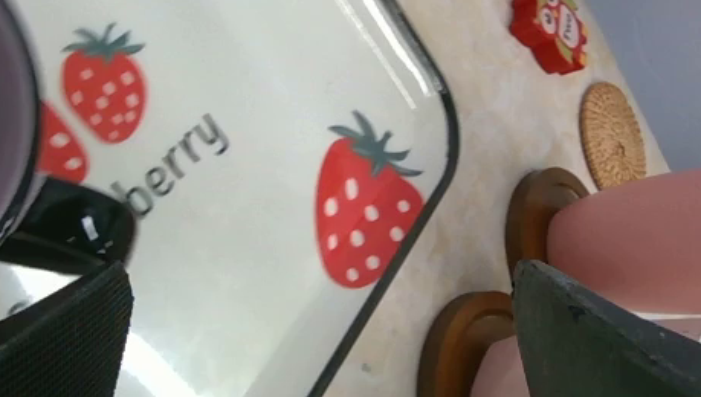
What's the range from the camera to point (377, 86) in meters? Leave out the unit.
0.336
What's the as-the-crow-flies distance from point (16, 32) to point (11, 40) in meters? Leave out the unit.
0.002
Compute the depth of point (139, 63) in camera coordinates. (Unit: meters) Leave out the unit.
0.245
